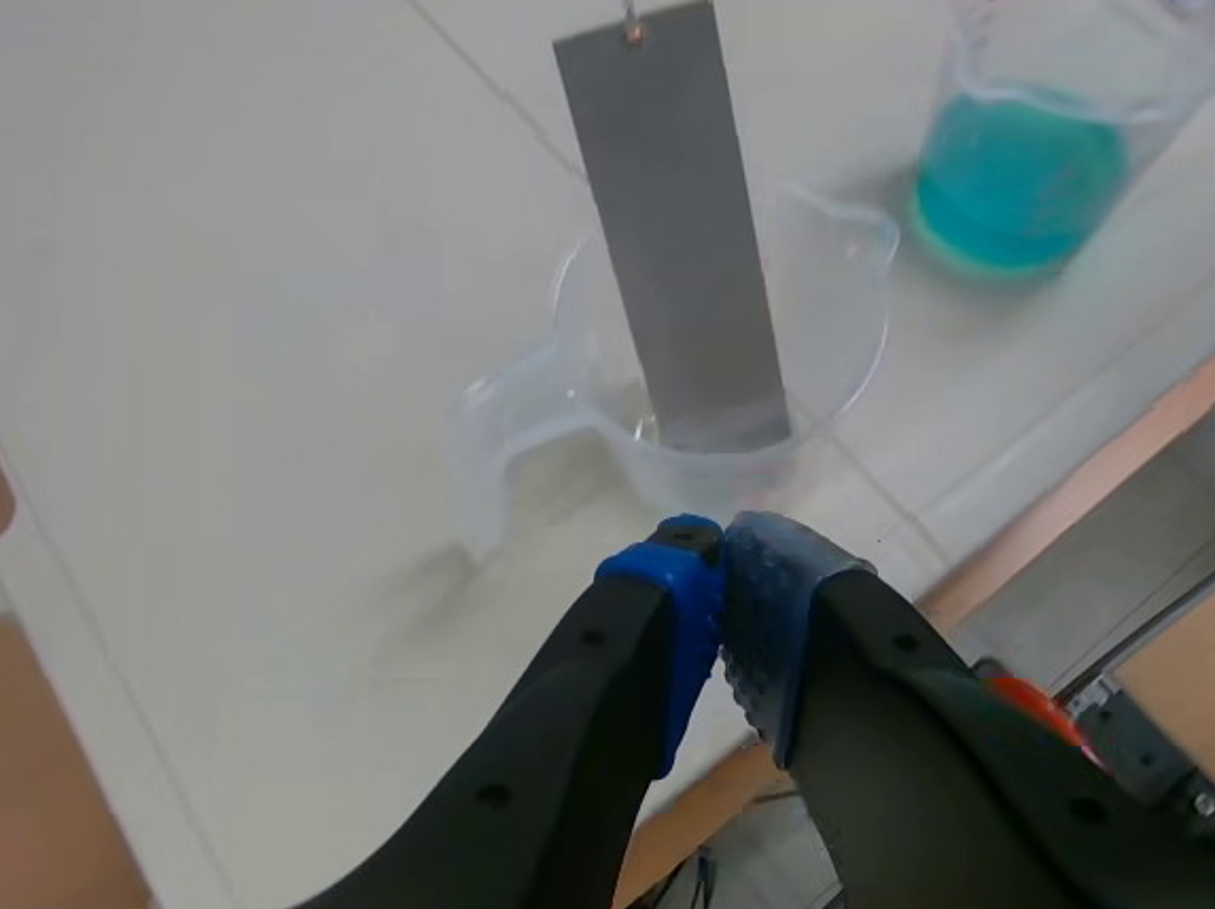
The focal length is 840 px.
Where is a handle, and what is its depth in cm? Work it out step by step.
Pixel: (520, 407)
Endpoints: (453, 507), (565, 356)
Size in the image = sqrt((565 - 453)^2 + (507 - 356)^2) = 188 px
Real size ≈ 7.4 cm
Distance = focal length * real size / size in the image = 840 * 7.4 / 188 = 33.1 cm
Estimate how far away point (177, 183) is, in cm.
35.8
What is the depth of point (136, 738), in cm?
26.8
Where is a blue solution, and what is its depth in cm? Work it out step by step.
Pixel: (1018, 181)
Endpoints: (921, 167), (1109, 210)
Size in the image = sqrt((1109 - 921)^2 + (210 - 167)^2) = 193 px
Real size ≈ 7.1 cm
Distance = focal length * real size / size in the image = 840 * 7.1 / 193 = 30.9 cm
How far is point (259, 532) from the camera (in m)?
0.296
